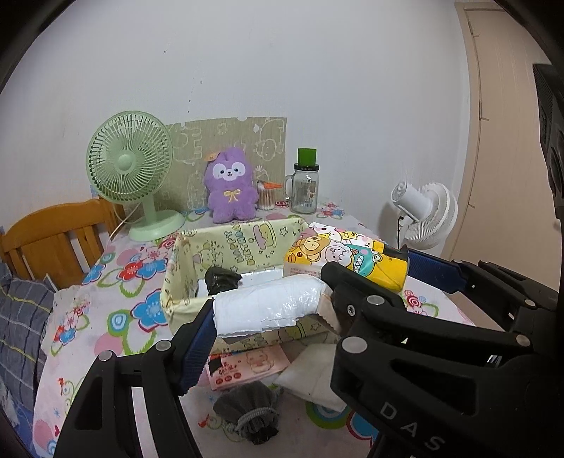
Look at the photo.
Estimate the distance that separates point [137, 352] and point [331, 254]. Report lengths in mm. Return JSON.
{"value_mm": 278}

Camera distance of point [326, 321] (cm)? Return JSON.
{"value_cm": 9.1}

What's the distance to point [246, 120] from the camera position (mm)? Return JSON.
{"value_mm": 570}

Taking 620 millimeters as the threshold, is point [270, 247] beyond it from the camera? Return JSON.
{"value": false}

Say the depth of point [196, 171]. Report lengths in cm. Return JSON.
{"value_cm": 60.3}

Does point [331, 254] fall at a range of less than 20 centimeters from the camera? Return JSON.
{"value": true}

